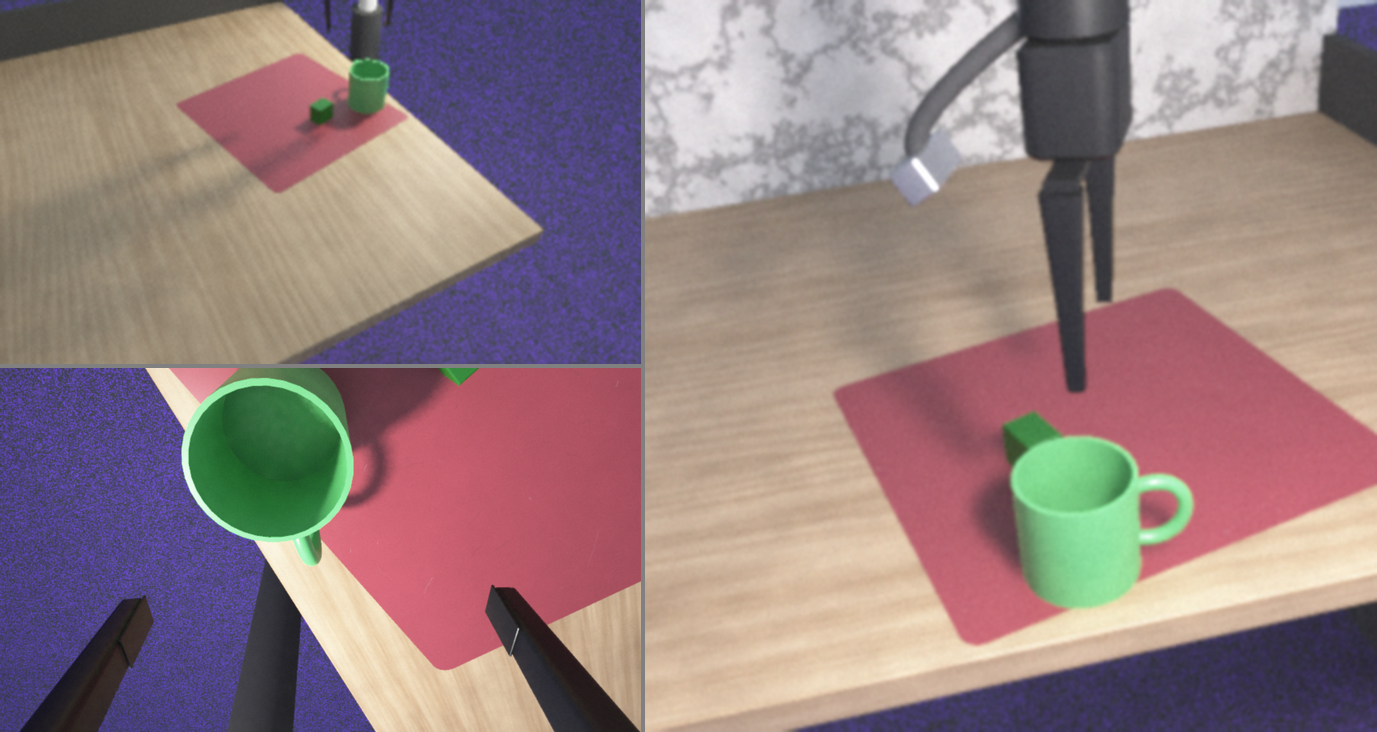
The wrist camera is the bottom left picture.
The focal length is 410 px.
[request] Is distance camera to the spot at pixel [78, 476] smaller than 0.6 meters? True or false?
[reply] false
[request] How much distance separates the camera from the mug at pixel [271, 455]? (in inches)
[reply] I'd estimate 10.8 inches.
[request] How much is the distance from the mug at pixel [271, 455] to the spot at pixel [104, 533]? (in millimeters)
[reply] Just about 1158 millimeters.
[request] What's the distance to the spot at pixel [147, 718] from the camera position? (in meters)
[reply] The camera is 1.727 meters from the spot at pixel [147, 718].
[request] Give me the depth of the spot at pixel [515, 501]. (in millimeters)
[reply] It's about 294 millimeters away.
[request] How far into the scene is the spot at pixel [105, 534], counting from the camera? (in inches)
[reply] The depth is 49.2 inches.
